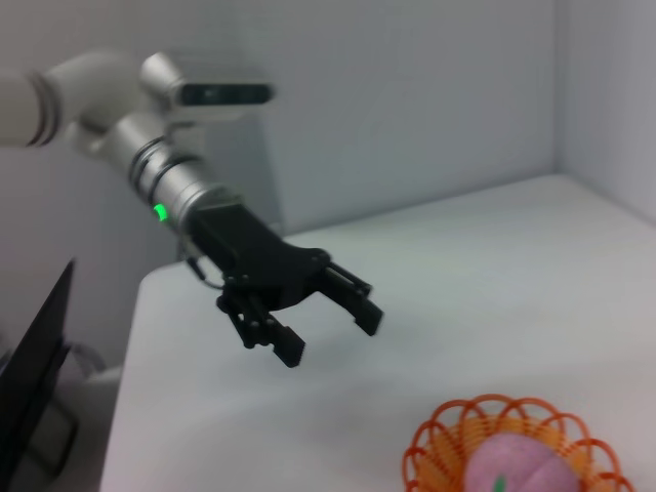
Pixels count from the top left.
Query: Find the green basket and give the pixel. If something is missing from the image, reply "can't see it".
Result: can't see it
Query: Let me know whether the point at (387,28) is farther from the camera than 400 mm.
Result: Yes.
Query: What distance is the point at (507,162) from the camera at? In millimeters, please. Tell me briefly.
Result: The depth at the point at (507,162) is 909 mm.
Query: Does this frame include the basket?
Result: Yes.
